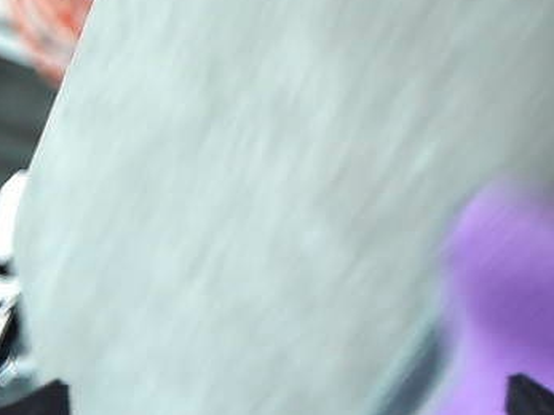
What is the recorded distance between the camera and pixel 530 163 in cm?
21.0

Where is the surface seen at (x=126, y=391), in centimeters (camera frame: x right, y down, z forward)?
(-8.1, 10.0, 39.1)

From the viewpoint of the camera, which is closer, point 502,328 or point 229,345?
point 502,328

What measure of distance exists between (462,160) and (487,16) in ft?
0.16

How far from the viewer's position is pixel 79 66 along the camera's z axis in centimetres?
61.2

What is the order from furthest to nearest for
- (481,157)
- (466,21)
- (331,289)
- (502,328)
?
(331,289), (466,21), (481,157), (502,328)

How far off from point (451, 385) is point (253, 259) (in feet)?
0.46

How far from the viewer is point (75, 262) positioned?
0.51 metres

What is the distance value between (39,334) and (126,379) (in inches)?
6.56

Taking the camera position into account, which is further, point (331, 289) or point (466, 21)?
point (331, 289)

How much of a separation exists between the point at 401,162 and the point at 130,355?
8.40 inches

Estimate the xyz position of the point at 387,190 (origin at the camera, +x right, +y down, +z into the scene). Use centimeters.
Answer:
(4.0, -0.6, 25.8)

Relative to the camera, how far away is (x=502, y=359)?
172 mm

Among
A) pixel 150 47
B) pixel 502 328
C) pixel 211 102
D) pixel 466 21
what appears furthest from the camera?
pixel 150 47

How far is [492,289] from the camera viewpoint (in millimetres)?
174

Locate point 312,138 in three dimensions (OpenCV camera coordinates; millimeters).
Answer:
(15, -29, 306)

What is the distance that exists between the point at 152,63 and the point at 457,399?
13.73 inches

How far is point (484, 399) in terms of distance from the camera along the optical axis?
0.18 metres

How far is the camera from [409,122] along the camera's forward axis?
0.26 m

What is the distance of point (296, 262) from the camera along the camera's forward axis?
293 mm

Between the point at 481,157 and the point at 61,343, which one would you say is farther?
the point at 61,343

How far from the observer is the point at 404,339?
23.4 centimetres

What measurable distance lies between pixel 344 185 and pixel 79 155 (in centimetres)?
33.2
